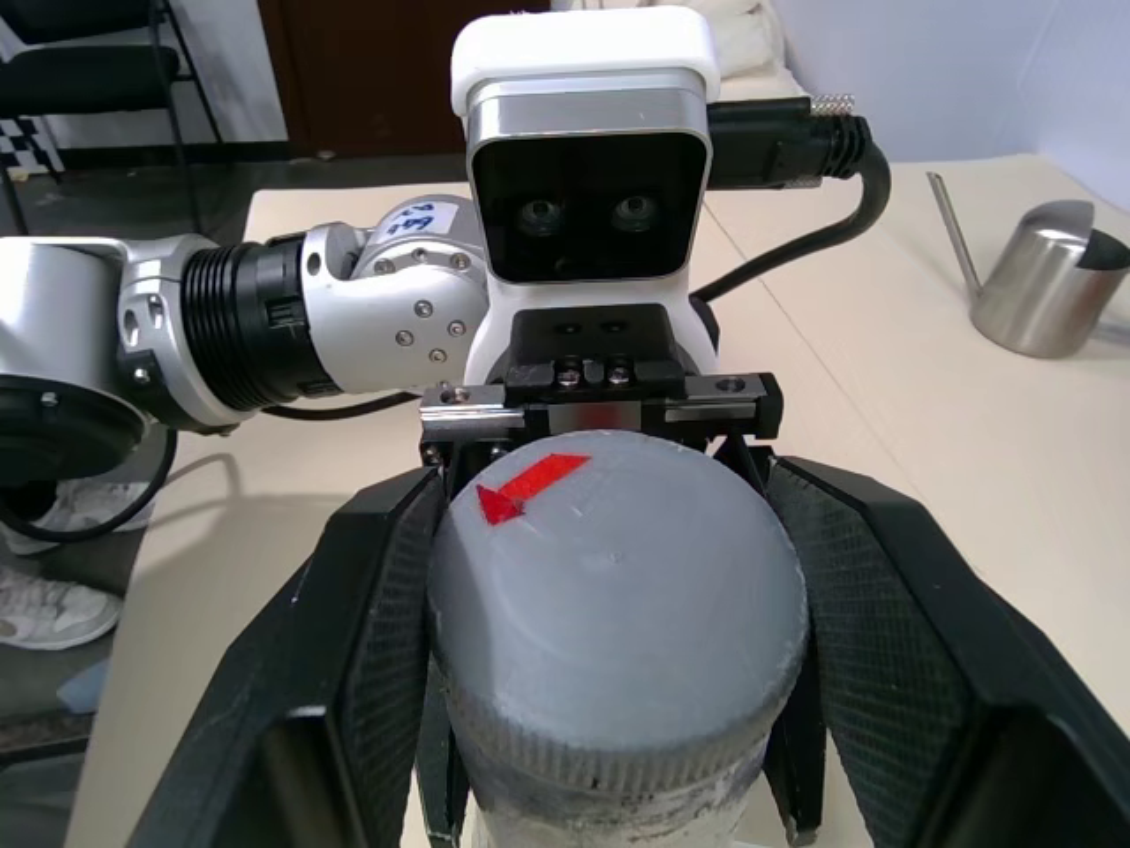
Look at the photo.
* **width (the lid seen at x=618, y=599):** 4.4 cm
